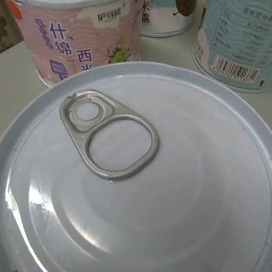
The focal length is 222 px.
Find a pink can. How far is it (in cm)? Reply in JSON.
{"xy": [80, 34], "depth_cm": 10.7}
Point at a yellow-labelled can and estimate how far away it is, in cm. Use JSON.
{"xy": [136, 187], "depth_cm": 9.2}
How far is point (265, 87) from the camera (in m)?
0.153
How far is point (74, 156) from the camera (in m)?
0.100
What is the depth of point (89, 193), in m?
0.091
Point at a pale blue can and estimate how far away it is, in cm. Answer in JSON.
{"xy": [255, 46], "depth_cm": 12.8}
